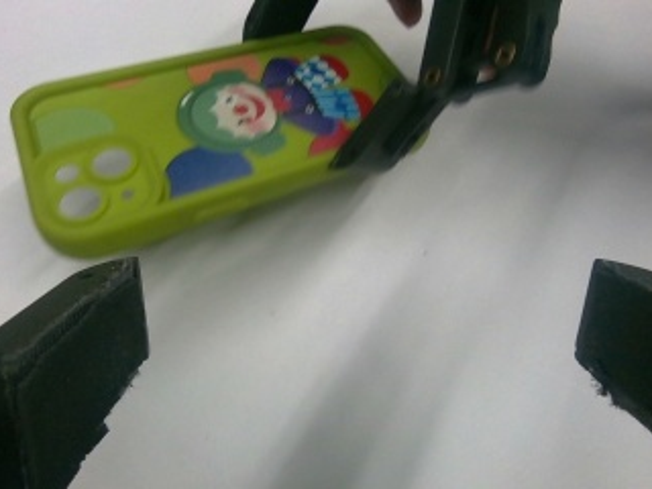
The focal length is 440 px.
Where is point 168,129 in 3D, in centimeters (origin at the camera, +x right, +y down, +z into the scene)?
(-5.9, -4.3, 16.3)

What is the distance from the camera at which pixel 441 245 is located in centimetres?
20.3

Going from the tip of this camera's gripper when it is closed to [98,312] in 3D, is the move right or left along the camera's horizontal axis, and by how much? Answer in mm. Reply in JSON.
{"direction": "left", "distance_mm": 46}

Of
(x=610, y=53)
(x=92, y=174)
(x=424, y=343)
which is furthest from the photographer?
(x=610, y=53)

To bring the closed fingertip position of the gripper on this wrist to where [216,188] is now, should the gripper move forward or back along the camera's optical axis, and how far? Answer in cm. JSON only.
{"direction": "forward", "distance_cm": 3.9}

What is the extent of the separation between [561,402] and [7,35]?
34.0cm

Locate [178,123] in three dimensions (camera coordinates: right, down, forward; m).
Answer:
(-0.056, -0.046, 0.165)

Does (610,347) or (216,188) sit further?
(216,188)

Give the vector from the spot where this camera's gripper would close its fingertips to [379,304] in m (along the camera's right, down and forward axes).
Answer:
(0.014, 0.018, 0.071)

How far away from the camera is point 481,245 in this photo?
0.205 metres

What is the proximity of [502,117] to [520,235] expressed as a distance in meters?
0.080

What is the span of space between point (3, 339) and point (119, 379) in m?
0.023

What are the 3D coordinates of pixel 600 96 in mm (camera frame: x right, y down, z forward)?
(167, -90, 270)

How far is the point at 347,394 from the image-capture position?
0.540 ft

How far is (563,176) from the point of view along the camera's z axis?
23.3 centimetres

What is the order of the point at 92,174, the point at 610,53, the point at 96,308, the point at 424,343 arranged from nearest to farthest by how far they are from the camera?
1. the point at 96,308
2. the point at 92,174
3. the point at 424,343
4. the point at 610,53

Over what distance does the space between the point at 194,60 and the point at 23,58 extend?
0.439ft

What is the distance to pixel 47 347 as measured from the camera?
2.37 inches

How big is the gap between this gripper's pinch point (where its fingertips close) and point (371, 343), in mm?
70

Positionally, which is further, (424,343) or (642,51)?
(642,51)

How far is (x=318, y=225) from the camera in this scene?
203 millimetres

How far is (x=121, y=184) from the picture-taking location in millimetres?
149

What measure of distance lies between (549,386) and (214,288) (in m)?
0.139

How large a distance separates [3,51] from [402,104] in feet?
0.778

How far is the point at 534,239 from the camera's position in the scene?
210 millimetres

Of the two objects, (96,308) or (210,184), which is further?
(210,184)

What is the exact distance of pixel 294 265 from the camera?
191 millimetres
